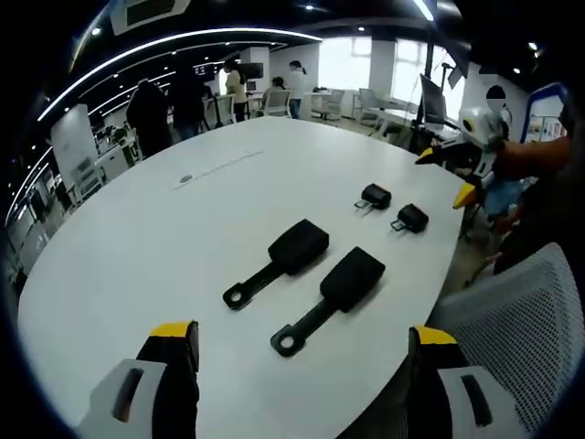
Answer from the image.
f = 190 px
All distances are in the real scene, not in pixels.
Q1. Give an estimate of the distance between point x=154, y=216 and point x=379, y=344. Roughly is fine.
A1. 441 millimeters

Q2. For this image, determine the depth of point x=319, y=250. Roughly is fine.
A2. 257 millimeters

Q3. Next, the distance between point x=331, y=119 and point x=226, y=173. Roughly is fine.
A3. 3888 millimeters

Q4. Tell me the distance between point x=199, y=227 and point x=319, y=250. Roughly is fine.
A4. 203 millimeters

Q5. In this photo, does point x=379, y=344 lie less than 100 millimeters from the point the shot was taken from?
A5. nope

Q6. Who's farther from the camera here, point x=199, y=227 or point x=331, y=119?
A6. point x=331, y=119

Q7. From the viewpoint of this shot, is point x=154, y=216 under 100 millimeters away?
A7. nope

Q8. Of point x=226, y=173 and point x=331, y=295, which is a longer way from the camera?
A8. point x=226, y=173

